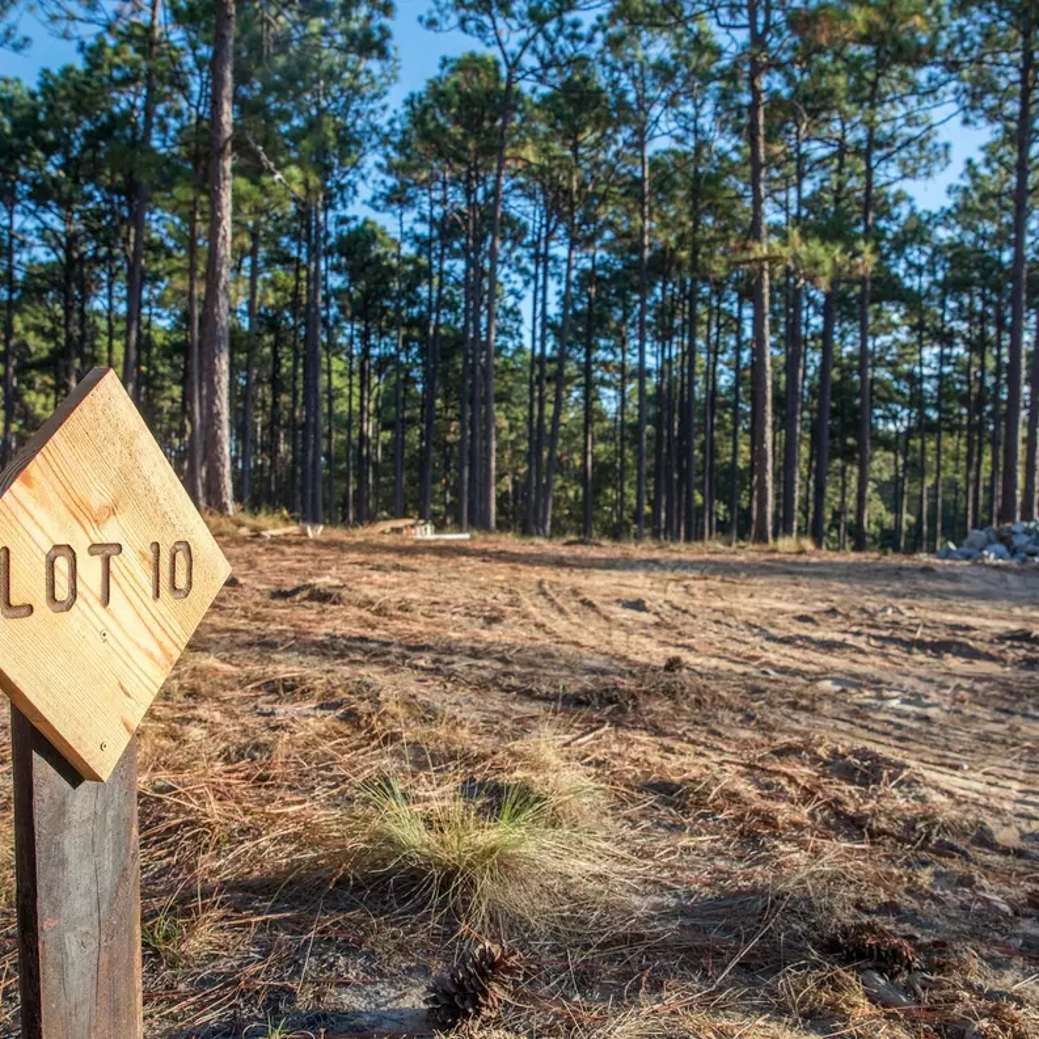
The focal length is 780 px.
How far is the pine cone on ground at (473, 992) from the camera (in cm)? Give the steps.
Opposite edges: (431, 1025), (518, 954)
True span ≈ 23.5 cm
Span in the image = √((518 − 431)² + (1025 − 954)²) = 112 px
Distance = focal length × true span / span in the image = 780 × 23.5 / 112 = 163.7 cm
